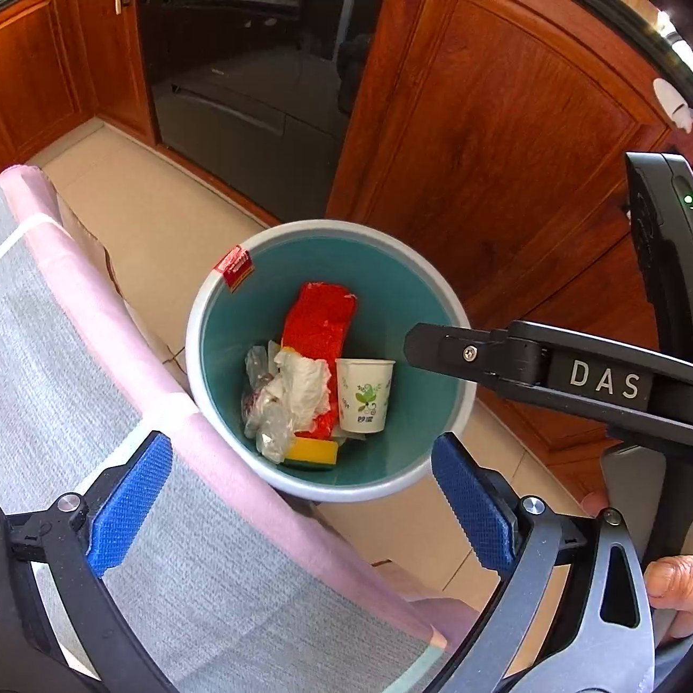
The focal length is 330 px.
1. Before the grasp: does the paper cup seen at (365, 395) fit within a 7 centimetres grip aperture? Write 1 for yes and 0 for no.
1
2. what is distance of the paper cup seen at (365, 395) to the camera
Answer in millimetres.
The camera is 343 millimetres from the paper cup seen at (365, 395).
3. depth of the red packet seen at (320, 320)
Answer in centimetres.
Looks like 37.5 centimetres.
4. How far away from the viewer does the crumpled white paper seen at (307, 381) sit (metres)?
Maybe 0.349 metres.
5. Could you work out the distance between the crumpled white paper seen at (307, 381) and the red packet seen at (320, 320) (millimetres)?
Roughly 74 millimetres.
